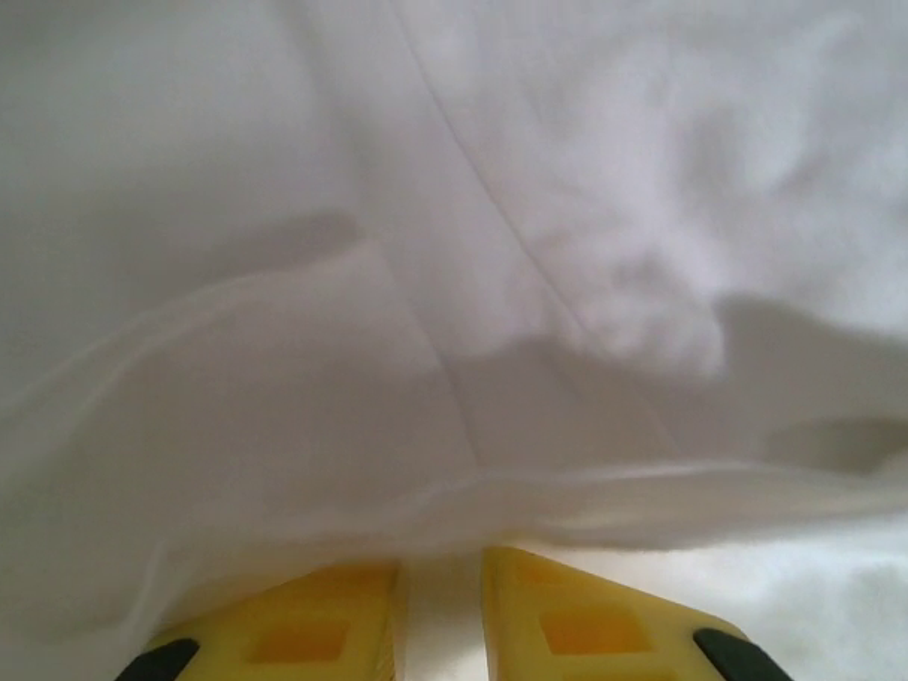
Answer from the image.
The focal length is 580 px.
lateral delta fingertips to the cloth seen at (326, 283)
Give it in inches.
0.8 inches to the left

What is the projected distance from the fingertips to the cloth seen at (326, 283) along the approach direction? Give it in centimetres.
About 2.0 centimetres

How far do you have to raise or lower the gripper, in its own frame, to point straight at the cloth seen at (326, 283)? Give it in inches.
1.7 inches up

